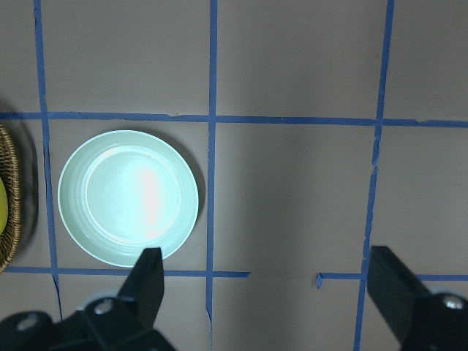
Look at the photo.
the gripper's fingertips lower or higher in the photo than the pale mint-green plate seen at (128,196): Lower.
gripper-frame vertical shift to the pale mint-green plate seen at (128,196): 6.4 cm down.
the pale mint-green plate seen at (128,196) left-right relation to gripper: Left.
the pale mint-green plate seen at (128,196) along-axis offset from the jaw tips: 33.3 cm.
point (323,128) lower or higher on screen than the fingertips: Higher.
